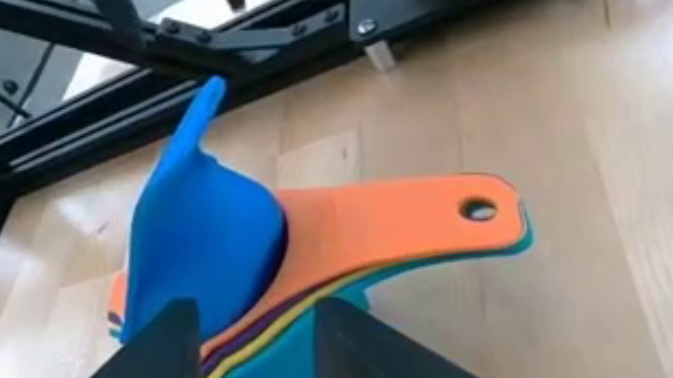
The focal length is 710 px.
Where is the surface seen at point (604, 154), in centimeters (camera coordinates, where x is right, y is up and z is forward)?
(9.7, 1.3, 28.4)

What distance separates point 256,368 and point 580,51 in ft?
0.661

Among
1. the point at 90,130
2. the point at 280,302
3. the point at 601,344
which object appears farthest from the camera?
the point at 90,130

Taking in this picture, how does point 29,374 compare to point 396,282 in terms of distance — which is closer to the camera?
point 396,282

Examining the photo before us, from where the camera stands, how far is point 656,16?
0.321m

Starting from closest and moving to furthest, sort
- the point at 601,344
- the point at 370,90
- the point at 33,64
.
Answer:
the point at 601,344 → the point at 370,90 → the point at 33,64

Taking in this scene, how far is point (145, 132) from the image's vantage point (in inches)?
17.71

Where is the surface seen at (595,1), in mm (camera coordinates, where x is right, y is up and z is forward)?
(113, 84, 345)

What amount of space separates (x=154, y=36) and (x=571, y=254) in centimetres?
26.1

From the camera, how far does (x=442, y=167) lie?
0.317m

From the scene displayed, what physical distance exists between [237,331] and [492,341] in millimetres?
91

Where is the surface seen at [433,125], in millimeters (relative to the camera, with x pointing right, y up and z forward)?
(42, 29, 339)

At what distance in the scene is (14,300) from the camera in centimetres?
40.6

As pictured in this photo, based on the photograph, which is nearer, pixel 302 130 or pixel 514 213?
pixel 514 213

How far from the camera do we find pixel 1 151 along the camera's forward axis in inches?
19.53

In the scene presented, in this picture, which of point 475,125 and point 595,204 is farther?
point 475,125

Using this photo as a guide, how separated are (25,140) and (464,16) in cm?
32.3

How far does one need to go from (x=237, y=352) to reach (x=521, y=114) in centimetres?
17.1

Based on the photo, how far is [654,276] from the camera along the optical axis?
0.792 ft

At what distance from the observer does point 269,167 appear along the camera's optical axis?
375 mm

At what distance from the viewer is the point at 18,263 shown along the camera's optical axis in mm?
436

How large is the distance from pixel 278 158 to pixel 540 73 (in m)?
0.132

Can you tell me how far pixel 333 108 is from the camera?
15.15 inches
